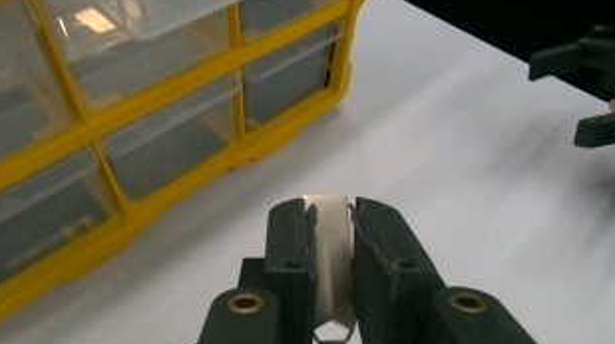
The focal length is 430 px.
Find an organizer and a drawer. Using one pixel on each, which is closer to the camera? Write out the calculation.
Organizer: at (74, 90), depth ~ 24.4 cm
Drawer: at (180, 136), depth ~ 33.9 cm
Comparison: 24.4 < 33.9
Closer: organizer
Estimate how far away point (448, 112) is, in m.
0.471
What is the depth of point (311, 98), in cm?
43.5
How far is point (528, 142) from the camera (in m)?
0.448
